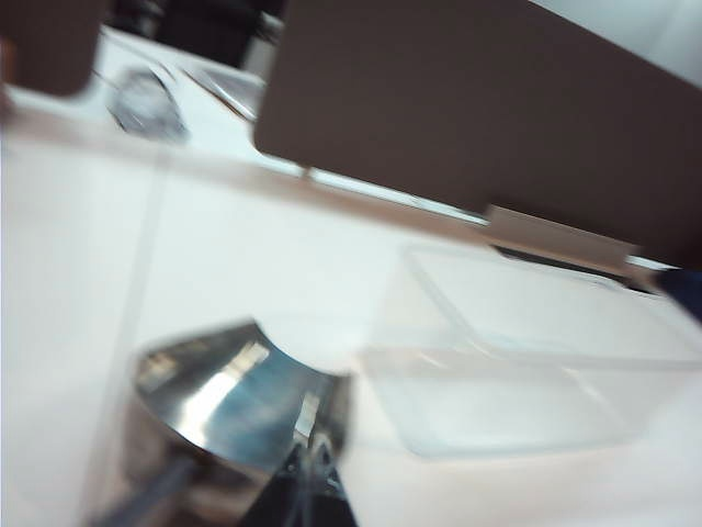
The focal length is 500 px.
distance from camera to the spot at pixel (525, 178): 33.4in
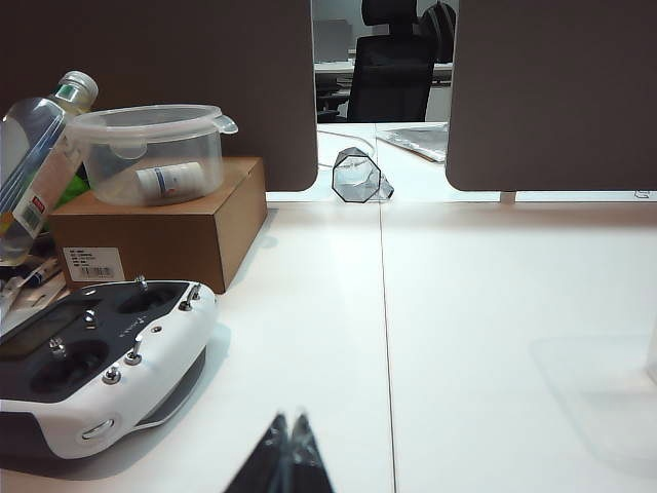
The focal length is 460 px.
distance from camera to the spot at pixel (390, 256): 22.7in
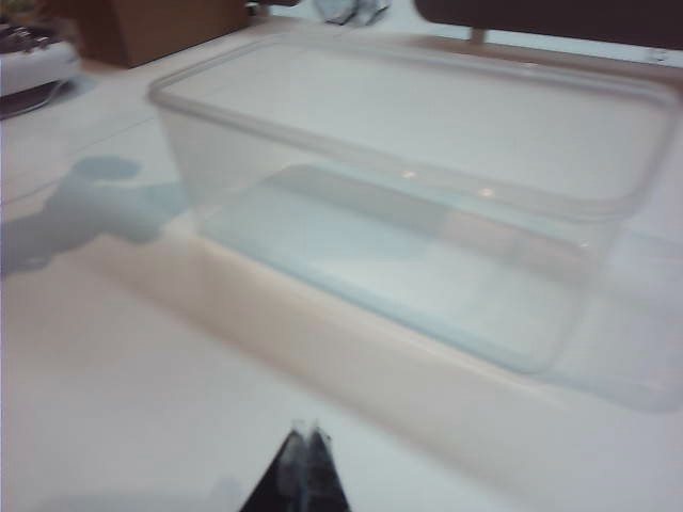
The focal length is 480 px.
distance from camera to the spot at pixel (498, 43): 25.6in
